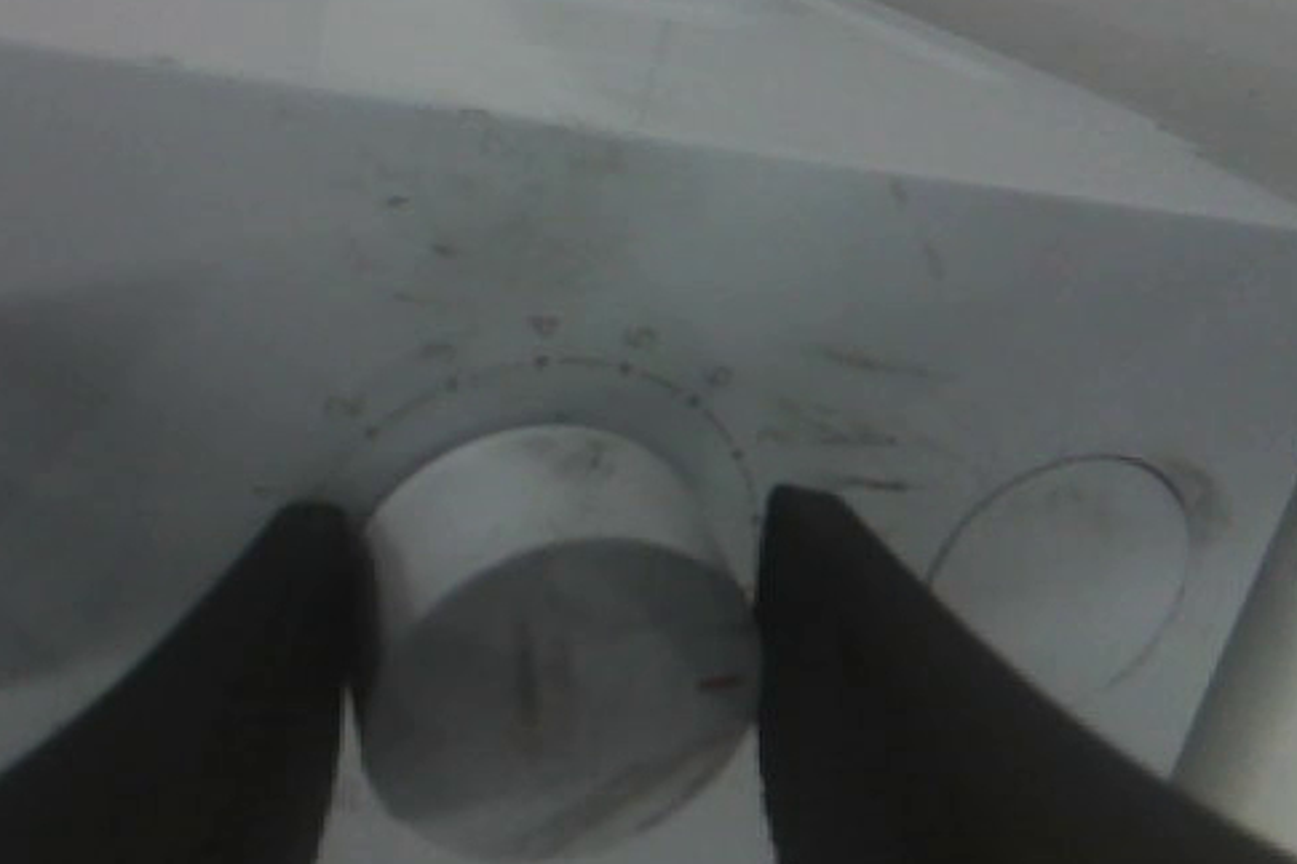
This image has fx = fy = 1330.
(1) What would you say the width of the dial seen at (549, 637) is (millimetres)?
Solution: roughly 33 mm
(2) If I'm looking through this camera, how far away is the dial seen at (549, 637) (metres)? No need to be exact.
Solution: roughly 0.11 m
